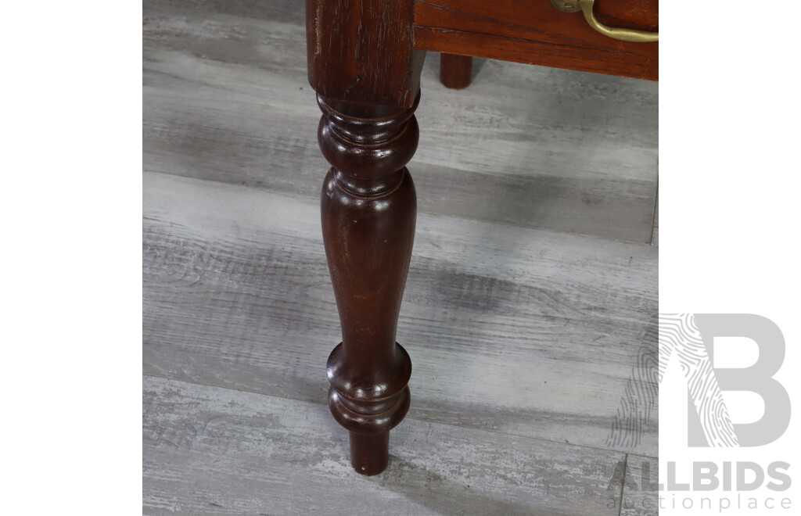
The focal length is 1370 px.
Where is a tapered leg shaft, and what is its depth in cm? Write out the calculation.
Position in the image: (369, 268)
Opposite edges: (366, 105), (369, 473)
Span in pixels = sqrt((369 - 366)**2 + (473 - 105)**2) = 368 px
True span ~ 27.0 cm
Distance from the camera = focal length * true span / span in pixels = 1370 * 27.0 / 368 = 100.5 cm
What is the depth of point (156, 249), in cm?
141.1
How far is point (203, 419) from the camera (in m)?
1.259
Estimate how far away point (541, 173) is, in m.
1.494
